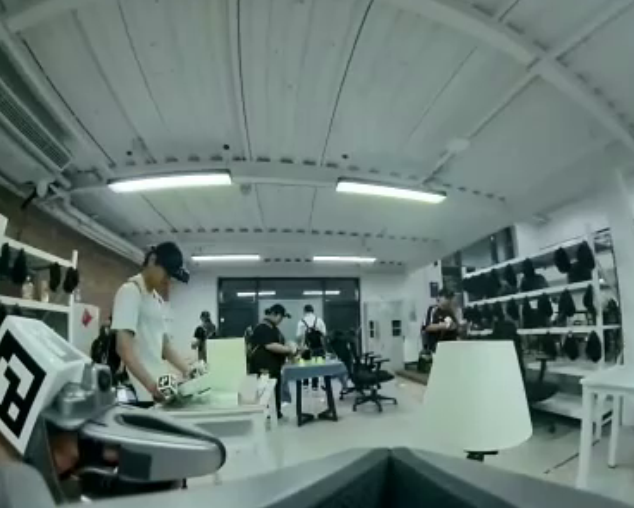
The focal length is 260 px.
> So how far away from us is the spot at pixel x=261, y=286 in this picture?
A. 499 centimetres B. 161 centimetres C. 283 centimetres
A.
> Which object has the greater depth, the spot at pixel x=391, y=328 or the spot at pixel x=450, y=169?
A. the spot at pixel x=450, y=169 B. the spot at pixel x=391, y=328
B.
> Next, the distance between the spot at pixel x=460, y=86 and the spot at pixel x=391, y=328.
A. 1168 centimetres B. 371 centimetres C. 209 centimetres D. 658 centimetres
B.
